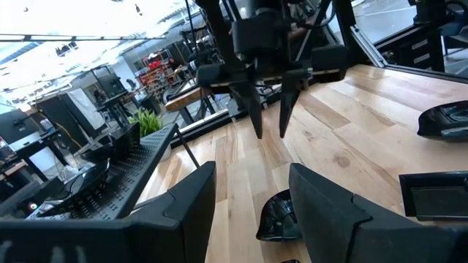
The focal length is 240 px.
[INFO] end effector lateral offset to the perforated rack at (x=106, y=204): left 175 millimetres
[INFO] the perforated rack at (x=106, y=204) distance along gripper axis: 152 millimetres
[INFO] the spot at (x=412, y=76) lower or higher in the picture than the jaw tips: higher
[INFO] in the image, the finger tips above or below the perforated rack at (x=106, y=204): above
